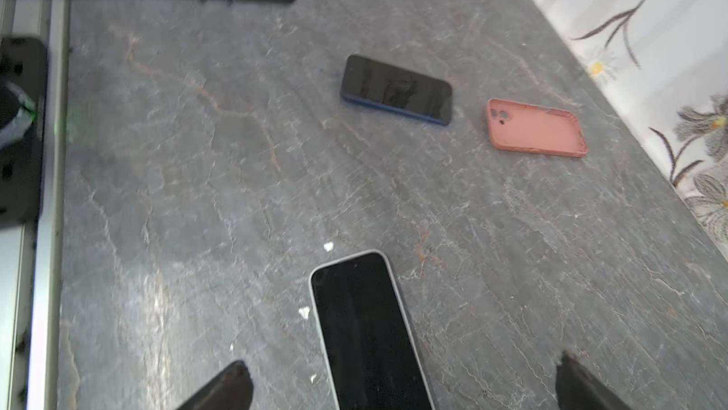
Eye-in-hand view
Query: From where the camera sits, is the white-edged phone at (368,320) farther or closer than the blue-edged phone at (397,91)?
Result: closer
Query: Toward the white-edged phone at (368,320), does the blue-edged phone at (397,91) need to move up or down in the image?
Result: down
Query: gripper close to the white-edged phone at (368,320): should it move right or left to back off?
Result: right
